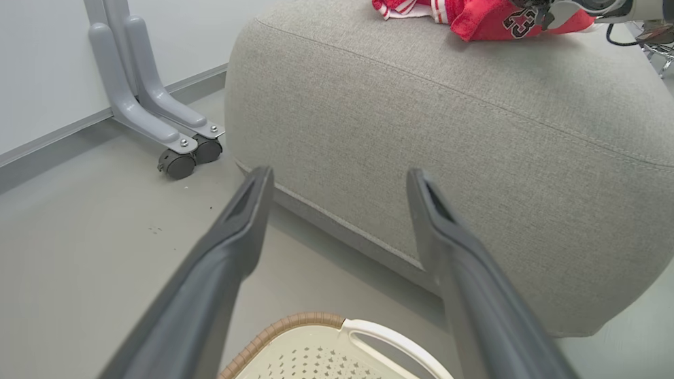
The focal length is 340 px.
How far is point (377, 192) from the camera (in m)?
0.385
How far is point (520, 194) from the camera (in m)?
0.308
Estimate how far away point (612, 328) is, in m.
0.499
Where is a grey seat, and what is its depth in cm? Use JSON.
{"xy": [536, 120], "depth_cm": 30.1}
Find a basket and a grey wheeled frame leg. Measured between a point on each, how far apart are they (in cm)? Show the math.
Basket: at (307, 372), depth ≈ 35.0 cm
Grey wheeled frame leg: at (131, 115), depth ≈ 62.4 cm
Difference in the image plane ≈ 47.0 cm
Depth difference = 62.4 − 35.0 = 27.4 cm
Distance = √(difference in the image plane² + depth difference²) = √(47.0² + 27.4²) = 54.4 cm
